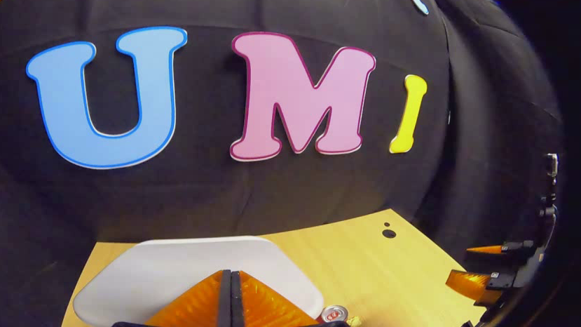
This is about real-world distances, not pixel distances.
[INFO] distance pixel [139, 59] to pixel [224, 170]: 32.3 cm
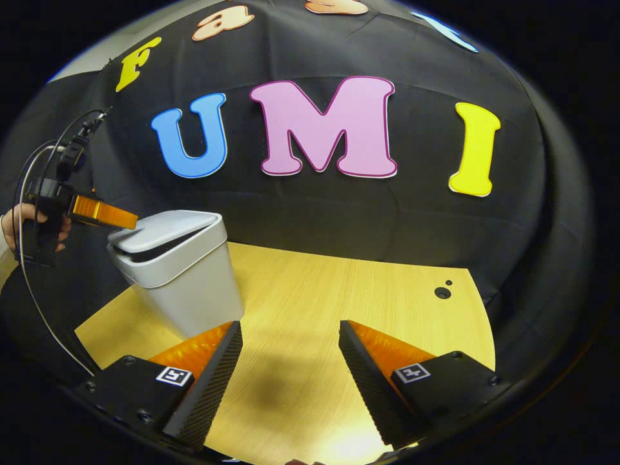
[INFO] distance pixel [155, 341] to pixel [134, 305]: 20.8 cm
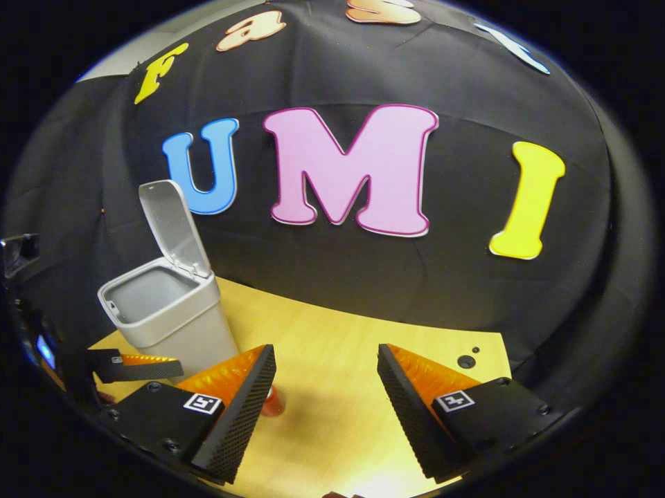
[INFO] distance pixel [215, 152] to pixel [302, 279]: 48.4 cm
